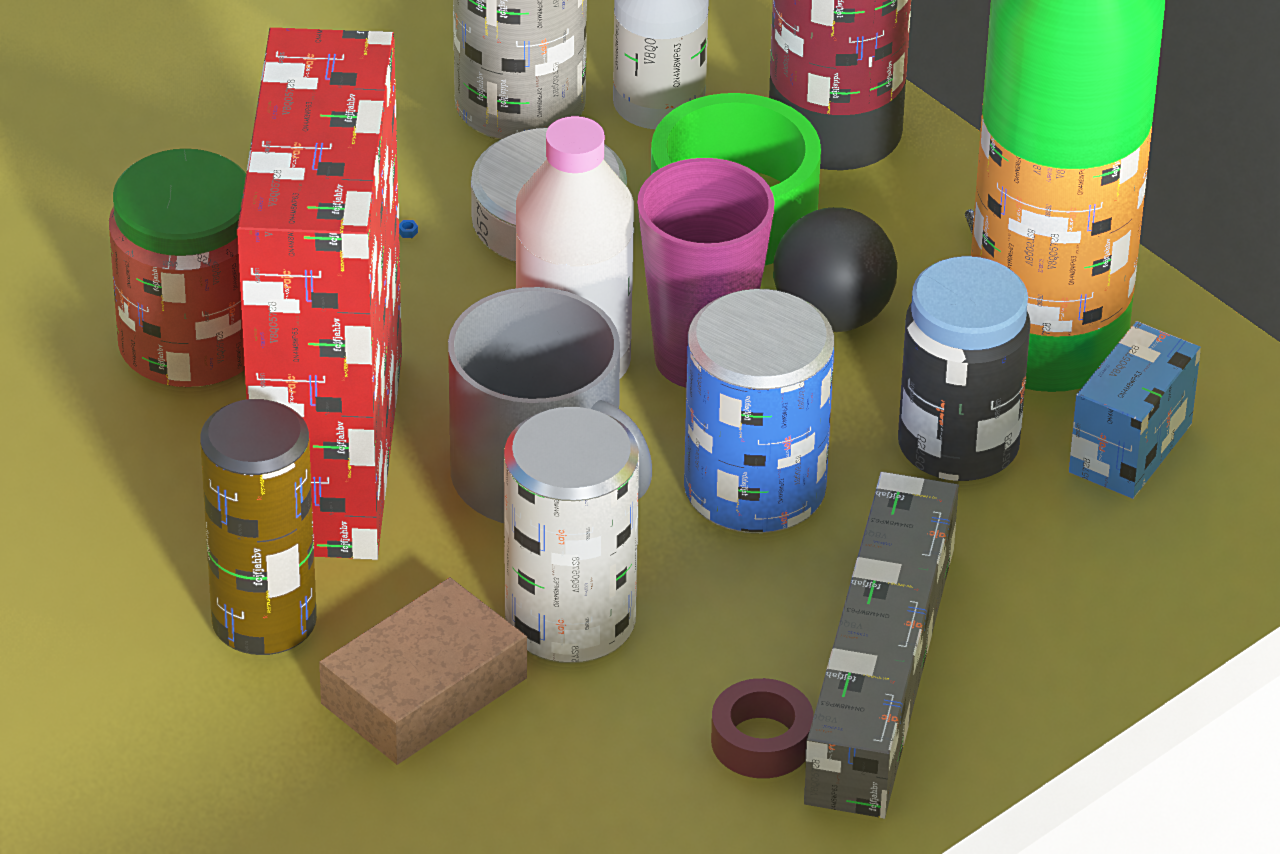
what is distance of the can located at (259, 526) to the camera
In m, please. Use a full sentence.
The can located at (259, 526) appears at a camera distance of 2.48 metres.
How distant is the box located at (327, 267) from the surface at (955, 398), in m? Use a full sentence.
The box located at (327, 267) lies at a distance from the surface at (955, 398) of about 0.35 metres.
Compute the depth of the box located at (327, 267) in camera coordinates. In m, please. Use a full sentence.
The box located at (327, 267) appears at a camera distance of 2.46 metres.
